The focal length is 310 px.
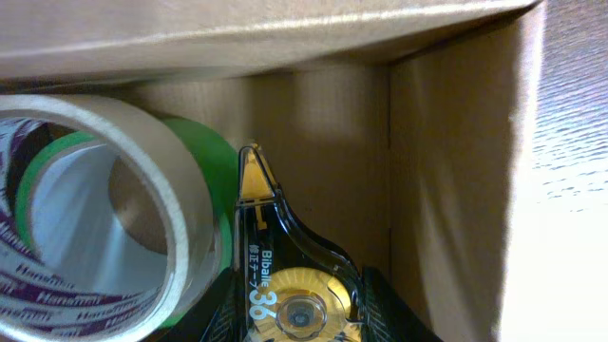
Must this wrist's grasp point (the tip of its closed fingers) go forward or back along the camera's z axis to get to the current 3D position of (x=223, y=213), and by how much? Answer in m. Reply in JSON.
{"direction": "forward", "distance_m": 0.031}

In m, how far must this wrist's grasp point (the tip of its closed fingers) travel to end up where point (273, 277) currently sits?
0.01

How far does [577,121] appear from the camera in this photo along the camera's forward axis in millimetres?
155

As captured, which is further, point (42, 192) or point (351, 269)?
point (42, 192)

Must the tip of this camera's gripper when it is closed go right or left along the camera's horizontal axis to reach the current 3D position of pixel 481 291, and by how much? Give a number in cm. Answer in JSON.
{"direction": "right", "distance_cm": 4.7}

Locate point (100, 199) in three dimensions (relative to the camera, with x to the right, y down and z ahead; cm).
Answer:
(-10.9, 1.6, 16.7)

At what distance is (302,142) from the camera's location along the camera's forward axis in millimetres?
164

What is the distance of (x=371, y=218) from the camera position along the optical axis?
6.79 inches

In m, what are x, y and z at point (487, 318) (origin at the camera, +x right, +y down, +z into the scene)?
(0.047, 0.037, 0.077)

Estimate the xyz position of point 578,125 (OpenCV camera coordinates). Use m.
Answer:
(0.141, -0.023, 0.156)

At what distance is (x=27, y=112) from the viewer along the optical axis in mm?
88

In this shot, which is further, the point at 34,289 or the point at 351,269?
the point at 34,289

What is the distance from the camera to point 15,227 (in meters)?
0.12

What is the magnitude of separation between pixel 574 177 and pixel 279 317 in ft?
0.57

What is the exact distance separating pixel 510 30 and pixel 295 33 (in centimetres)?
4.2

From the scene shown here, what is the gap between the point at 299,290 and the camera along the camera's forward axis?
0.08 meters

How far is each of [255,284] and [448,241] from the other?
6.2 cm

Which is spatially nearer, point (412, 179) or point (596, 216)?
point (412, 179)

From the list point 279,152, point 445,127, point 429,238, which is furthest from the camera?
point 279,152

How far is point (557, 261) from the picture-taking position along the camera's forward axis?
0.17 meters

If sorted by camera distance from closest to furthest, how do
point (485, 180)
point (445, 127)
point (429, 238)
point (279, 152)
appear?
point (485, 180) < point (445, 127) < point (429, 238) < point (279, 152)

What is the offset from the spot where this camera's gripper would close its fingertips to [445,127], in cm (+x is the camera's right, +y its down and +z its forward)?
(4.5, -4.8, 0.0)

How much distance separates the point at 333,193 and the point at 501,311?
10.5cm

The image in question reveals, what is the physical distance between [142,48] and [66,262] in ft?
0.40

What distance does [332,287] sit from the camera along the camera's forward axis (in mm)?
82

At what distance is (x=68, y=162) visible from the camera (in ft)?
0.41

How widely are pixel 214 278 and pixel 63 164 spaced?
0.247ft
